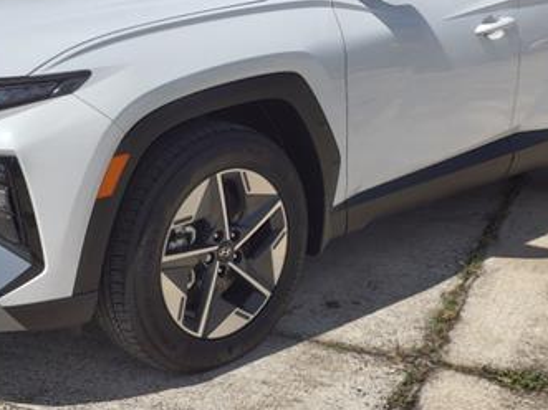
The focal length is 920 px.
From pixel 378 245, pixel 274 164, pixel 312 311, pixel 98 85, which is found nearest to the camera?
pixel 98 85

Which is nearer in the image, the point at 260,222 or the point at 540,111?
the point at 260,222

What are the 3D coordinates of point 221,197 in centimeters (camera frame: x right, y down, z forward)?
(-16, -2, 276)

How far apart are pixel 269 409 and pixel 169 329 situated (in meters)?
0.37

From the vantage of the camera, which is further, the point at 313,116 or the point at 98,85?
the point at 313,116

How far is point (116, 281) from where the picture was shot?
2596mm

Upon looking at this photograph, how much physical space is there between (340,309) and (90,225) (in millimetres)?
1269

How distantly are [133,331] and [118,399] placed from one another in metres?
0.26

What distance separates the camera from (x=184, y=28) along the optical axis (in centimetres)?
265

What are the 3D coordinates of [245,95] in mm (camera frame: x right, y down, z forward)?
(-85, -333, 2762)

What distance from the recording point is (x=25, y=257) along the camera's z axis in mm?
2428

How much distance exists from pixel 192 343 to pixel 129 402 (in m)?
0.26

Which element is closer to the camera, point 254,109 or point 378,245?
point 254,109

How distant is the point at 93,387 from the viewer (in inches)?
112

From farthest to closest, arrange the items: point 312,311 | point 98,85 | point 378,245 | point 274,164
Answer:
point 378,245 → point 312,311 → point 274,164 → point 98,85

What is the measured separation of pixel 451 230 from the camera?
436 cm

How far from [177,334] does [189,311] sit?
0.08m

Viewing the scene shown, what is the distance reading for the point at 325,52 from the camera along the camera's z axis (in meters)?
2.97

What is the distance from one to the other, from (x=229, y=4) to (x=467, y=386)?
138 cm

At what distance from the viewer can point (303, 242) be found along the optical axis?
3088 mm

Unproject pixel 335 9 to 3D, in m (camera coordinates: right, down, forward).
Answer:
(0.21, -0.66, 3.05)

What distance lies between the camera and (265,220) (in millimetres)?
2937

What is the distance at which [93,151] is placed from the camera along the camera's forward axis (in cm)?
240
